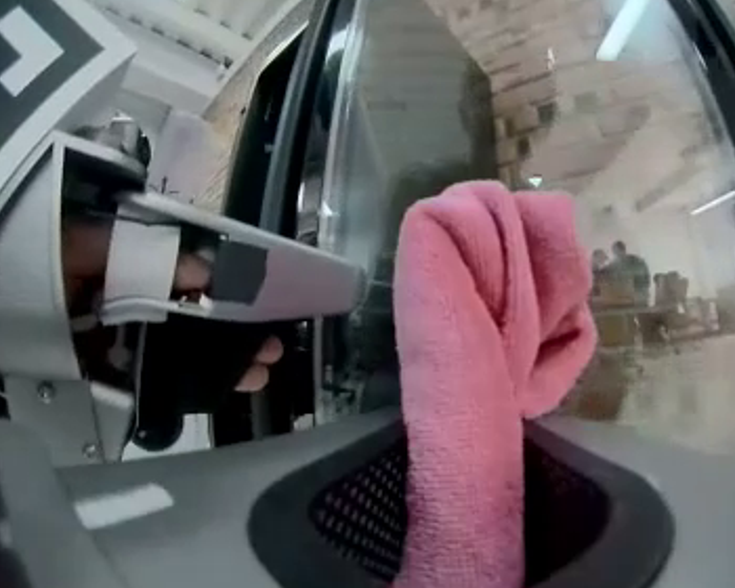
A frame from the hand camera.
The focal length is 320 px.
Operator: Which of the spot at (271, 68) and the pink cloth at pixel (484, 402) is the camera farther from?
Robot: The spot at (271, 68).
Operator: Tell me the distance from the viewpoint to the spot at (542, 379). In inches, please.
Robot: ~4 inches.
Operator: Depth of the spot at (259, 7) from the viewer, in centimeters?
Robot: ~203 centimeters.
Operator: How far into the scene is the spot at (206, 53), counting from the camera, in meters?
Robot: ~2.49 meters.
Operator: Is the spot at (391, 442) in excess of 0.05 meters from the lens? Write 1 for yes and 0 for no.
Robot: 1
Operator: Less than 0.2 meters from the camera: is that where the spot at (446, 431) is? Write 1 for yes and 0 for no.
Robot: 1
